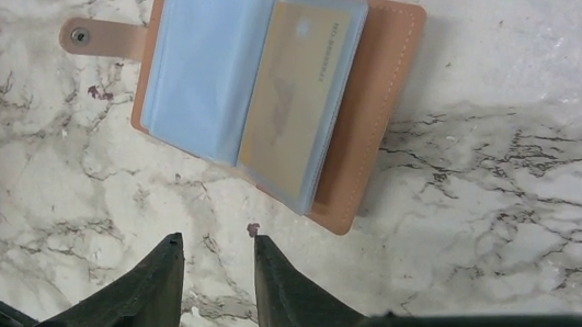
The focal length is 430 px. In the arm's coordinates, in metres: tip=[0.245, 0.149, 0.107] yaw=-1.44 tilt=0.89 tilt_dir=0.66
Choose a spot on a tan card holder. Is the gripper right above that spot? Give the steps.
Tan card holder: pixel (392, 27)
Going straight down, the gripper lands at: (294, 212)
Gap right in the picture: about 0.043 m
Gap up in the picture: about 0.078 m
Picture right, in the arm's axes = (cos(yaw), sin(yaw)) = (cos(-1.44), sin(-1.44)) = (0.130, -0.991)
Picture up, in the arm's axes = (-sin(yaw), cos(yaw)) = (0.991, 0.130)
Move = gap right * picture right + gap up * picture up = 0.043 * (0.130, -0.991) + 0.078 * (0.991, 0.130) = (0.083, -0.032) m
Target = tip + move = (0.245, 0.149) + (0.083, -0.032) = (0.328, 0.117) m
Length of the move = sqrt(0.083^2 + (-0.032)^2) = 0.089 m
Lined up (within 0.02 m)? 0.089 >= 0.02, so no
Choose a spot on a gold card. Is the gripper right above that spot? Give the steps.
Gold card: pixel (305, 36)
Going straight down, the gripper lands at: (294, 212)
Gap right in the picture: about 0.003 m
Gap up in the picture: about 0.079 m
Picture right, in the arm's axes = (cos(yaw), sin(yaw)) = (cos(-1.44), sin(-1.44)) = (0.130, -0.991)
Picture up, in the arm's axes = (-sin(yaw), cos(yaw)) = (0.991, 0.130)
Move = gap right * picture right + gap up * picture up = 0.003 * (0.130, -0.991) + 0.079 * (0.991, 0.130) = (0.079, 0.007) m
Target = tip + move = (0.245, 0.149) + (0.079, 0.007) = (0.324, 0.156) m
Length of the move = sqrt(0.079^2 + 0.007^2) = 0.079 m
Lined up (within 0.02 m)? 0.079 >= 0.02, so no
